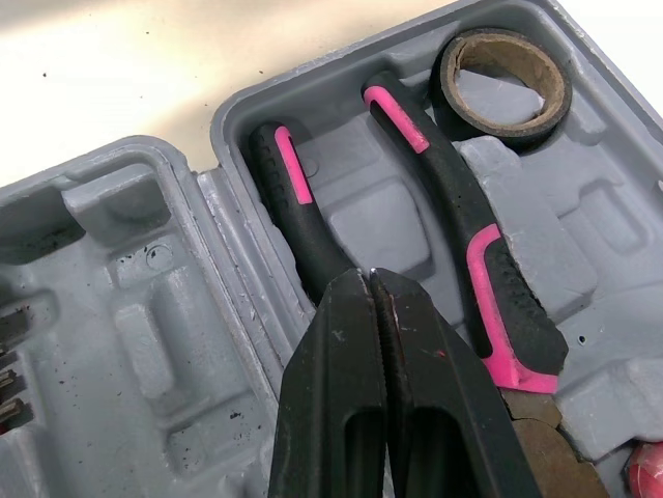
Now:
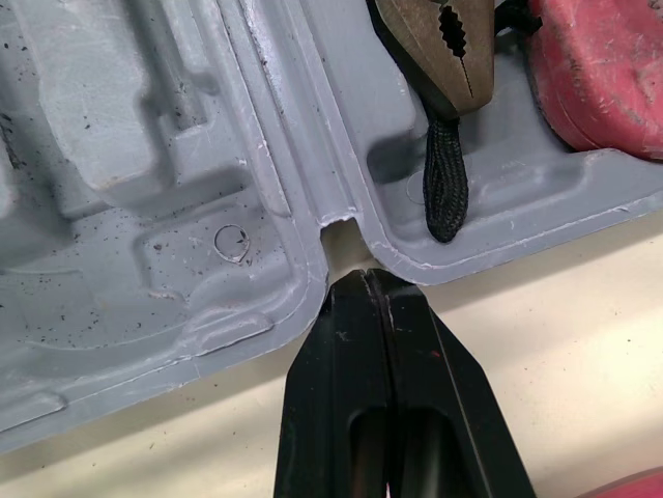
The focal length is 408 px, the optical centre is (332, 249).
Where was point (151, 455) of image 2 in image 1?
out of view
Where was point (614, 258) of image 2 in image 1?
out of view
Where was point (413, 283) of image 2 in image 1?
moved
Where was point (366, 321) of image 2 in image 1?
on the gripper
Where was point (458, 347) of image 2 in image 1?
on the gripper
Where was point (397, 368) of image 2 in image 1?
on the gripper
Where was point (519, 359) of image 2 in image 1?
out of view
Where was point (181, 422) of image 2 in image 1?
out of view
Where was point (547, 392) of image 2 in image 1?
out of view
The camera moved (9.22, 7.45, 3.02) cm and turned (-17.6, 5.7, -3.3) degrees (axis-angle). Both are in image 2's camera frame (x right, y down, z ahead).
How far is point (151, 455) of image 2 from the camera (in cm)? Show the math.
In image 1: out of view, so can't triangulate
Depth by eye ≈ 10.1 cm
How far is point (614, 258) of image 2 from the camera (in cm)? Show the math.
In image 1: out of view, so can't triangulate
Depth by eye ≈ 10.7 cm
